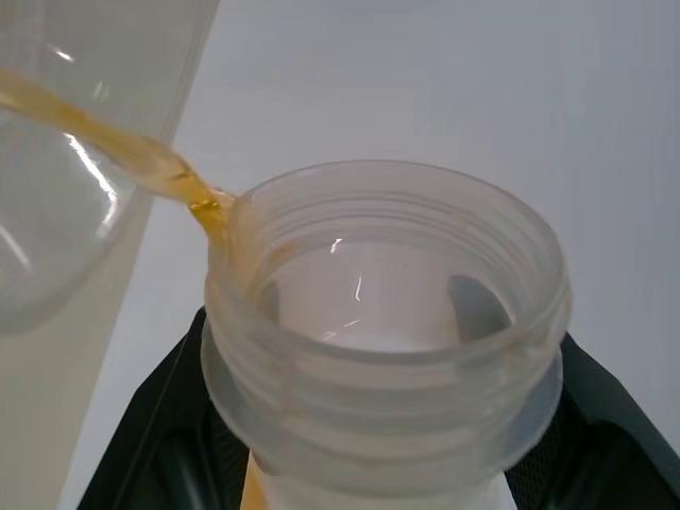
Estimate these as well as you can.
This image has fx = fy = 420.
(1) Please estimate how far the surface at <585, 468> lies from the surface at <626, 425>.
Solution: 0.9cm or so.
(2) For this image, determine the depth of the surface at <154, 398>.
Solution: It's about 6.4cm away.
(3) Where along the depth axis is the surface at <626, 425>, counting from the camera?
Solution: I'd estimate 6.0cm.
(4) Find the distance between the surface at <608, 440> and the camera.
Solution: Maybe 6.0cm.
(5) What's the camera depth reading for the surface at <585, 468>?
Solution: About 6.2cm.
